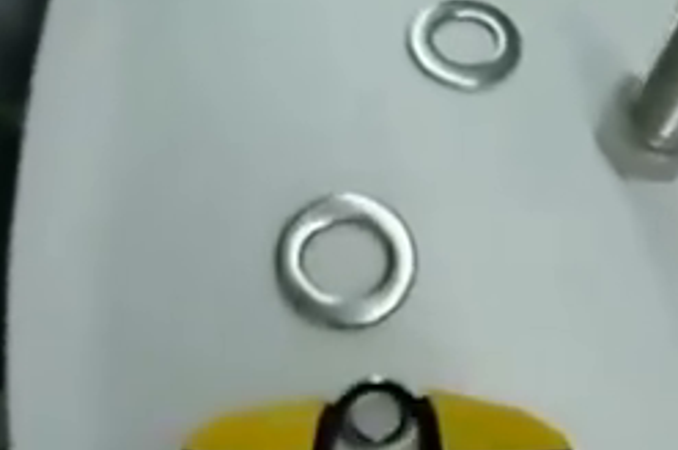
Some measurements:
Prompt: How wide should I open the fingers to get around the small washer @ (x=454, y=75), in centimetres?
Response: Around 4 cm across.

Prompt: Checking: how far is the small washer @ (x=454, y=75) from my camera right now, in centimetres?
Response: Maybe 18 cm.

